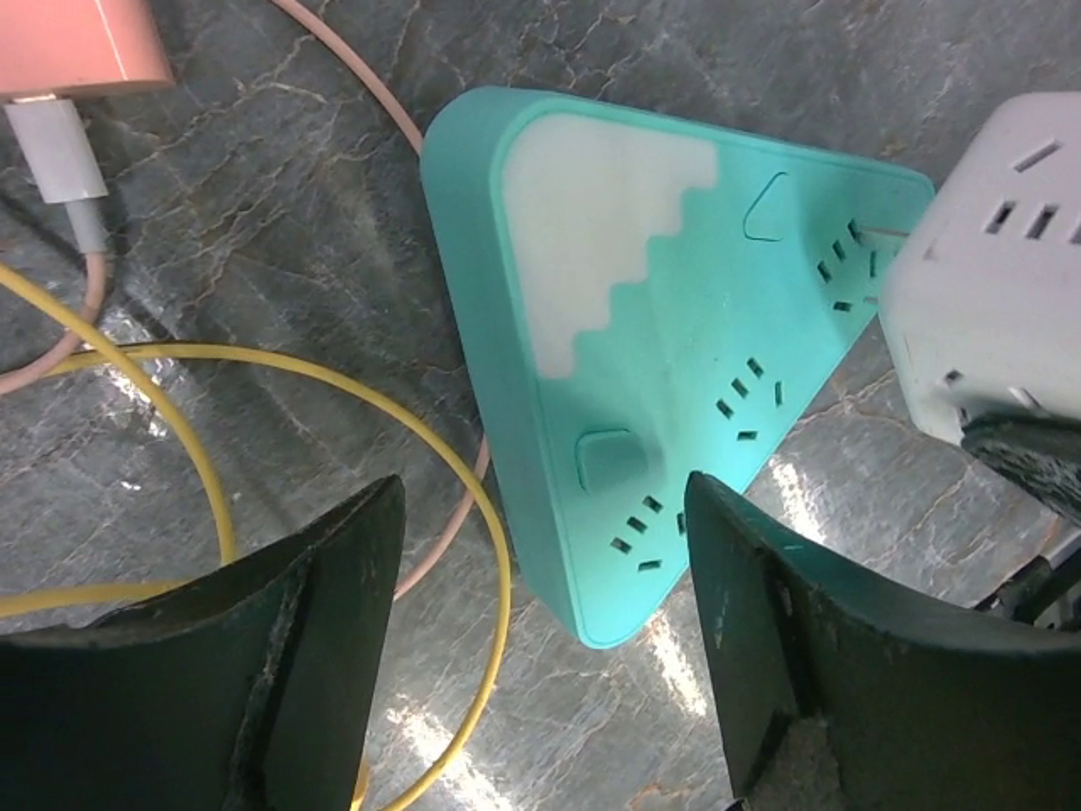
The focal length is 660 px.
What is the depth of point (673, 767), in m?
0.24
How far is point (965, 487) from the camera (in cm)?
26.7
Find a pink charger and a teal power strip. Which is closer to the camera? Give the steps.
Pink charger: pixel (61, 46), depth ~ 10.1 cm
Teal power strip: pixel (651, 338), depth ~ 14.0 cm
Depths: 10.1 < 14.0
Closer to the camera: pink charger
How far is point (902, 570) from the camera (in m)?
0.27
